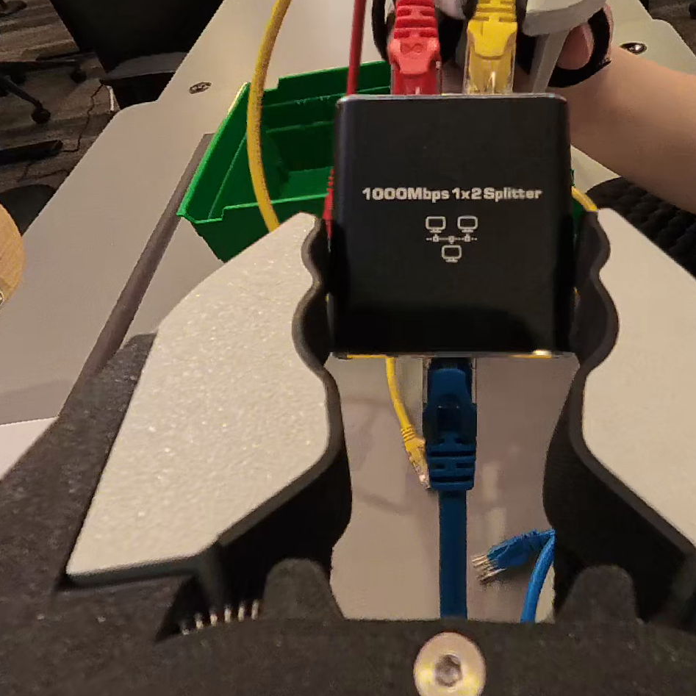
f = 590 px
[request] What's the distance to the spot at pixel x=413, y=375 from the camera position (cm)? Spell it out.
[reply] Forty-three centimetres
[request] depth from camera for the spot at pixel x=689, y=479
Answer in cm. Spell it out.
[reply] Seven centimetres
[request] Taking 30 centimetres as the threshold, is the spot at pixel x=62, y=219 beyond it from the camera?
[reply] Yes
[request] Tell me the distance from the viewpoint to the spot at pixel x=204, y=143. Answer in cm. Spell it out.
[reply] Seventy-four centimetres
